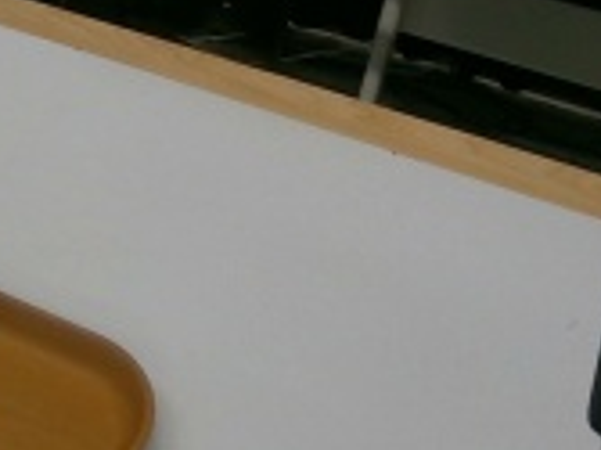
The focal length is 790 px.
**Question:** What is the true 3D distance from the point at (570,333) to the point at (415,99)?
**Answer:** 175.0cm

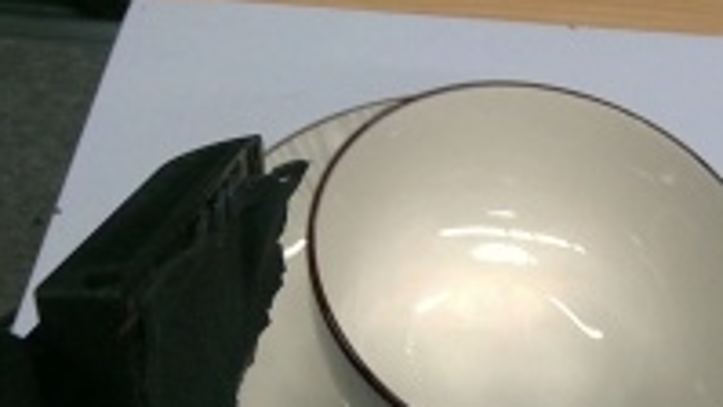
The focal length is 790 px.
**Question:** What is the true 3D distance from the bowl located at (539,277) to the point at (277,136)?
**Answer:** 11.8cm

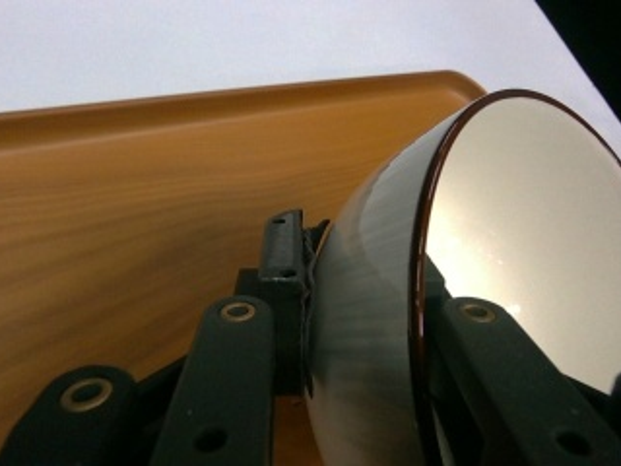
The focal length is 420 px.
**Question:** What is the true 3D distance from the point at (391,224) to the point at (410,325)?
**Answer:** 2.0cm

